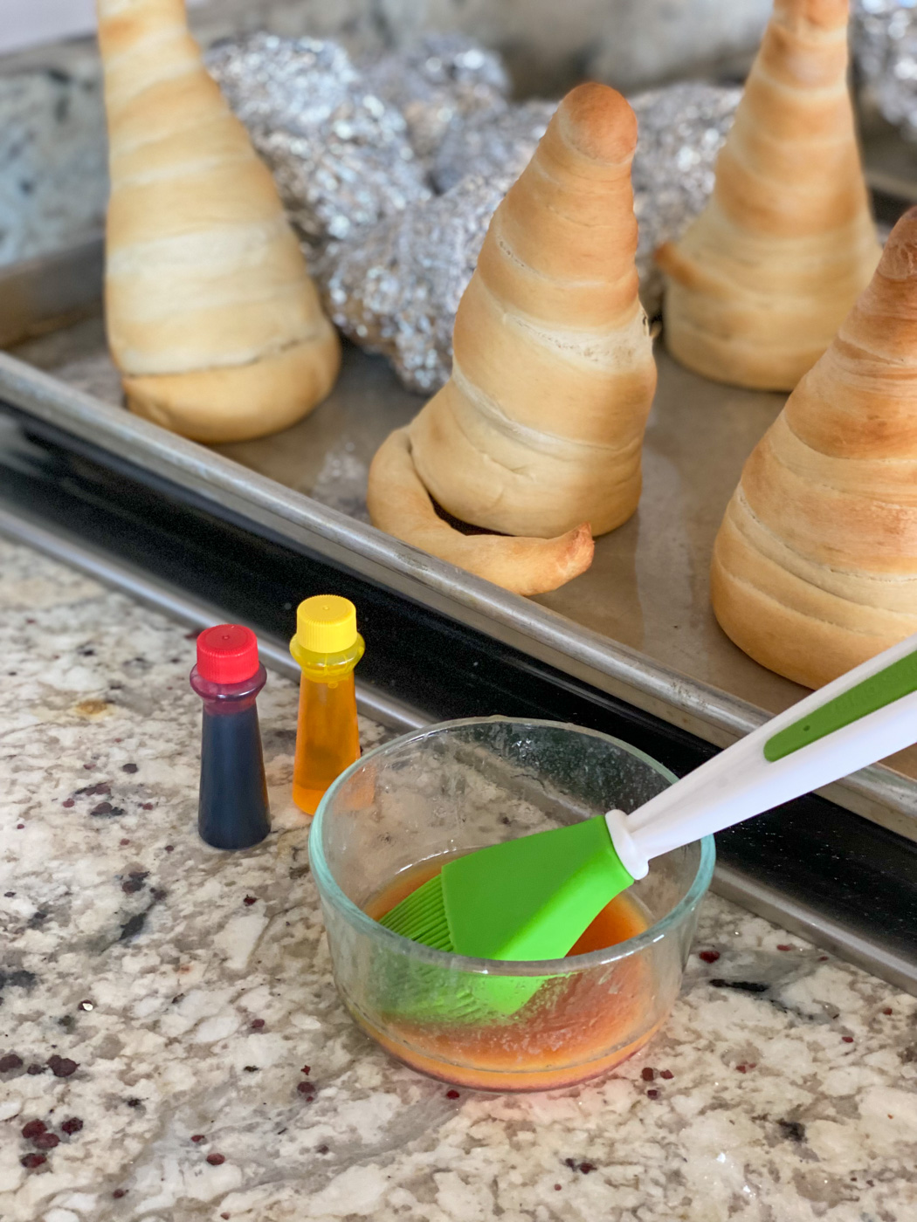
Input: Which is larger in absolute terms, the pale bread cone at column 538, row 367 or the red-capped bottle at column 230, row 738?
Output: The pale bread cone
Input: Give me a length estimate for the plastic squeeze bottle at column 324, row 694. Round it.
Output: ~6 cm
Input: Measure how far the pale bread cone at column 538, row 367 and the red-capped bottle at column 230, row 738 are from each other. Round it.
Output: ~14 cm
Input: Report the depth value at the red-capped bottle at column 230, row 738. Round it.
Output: ~51 cm
